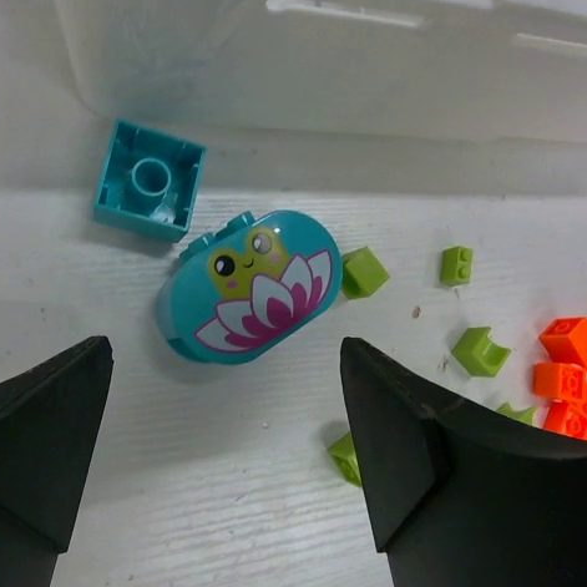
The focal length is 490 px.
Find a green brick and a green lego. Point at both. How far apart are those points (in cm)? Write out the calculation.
Green brick: at (456, 259), depth ~ 21.1 cm
Green lego: at (479, 355), depth ~ 20.6 cm
Offset across the image ~ 4.2 cm
Depth offset = 21.1 - 20.6 = 0.5 cm
Distance = sqrt(offset across the image**2 + depth offset**2) = sqrt(4.2**2 + 0.5**2) = 4.2 cm
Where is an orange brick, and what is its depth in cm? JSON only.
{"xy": [570, 340], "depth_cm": 21.9}
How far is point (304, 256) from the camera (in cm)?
16.3
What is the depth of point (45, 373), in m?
0.109
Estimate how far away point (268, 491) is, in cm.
18.2
